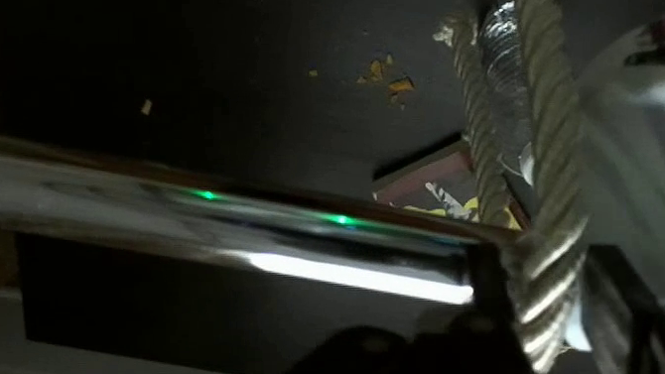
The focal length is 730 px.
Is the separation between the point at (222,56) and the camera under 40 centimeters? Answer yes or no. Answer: No
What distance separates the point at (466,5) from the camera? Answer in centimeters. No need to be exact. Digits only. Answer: 58
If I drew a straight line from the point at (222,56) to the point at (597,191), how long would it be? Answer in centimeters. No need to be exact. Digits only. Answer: 50
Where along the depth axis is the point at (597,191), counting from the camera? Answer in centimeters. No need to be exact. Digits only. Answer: 18
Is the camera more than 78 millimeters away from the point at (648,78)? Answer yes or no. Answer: Yes
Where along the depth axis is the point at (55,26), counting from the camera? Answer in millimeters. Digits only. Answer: 640
